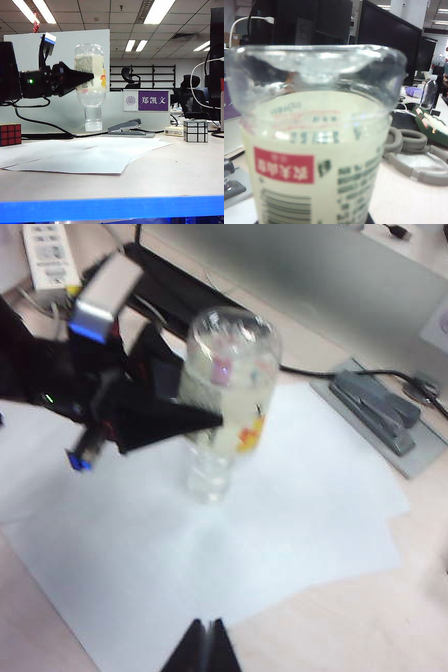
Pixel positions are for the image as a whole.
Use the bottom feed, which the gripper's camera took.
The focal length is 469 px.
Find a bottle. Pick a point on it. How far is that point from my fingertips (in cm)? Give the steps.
Where the fingertips would meet: pixel (206, 626), depth ≈ 9.6 cm
Bottle: pixel (222, 394), depth ≈ 34.0 cm
Ahead = object depth - fingertip depth = 34.0 - 9.6 = 24.4 cm
Right of the fingertips ≈ -1.1 cm
Down from the fingertips ≈ -7.2 cm
Straight-line distance = √(ahead² + right² + down²) = √(24.4² + (-1.1)² + (-7.2)²) = 25.5 cm
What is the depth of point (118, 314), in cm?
31.0
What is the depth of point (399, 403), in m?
0.58
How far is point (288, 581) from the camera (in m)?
0.49
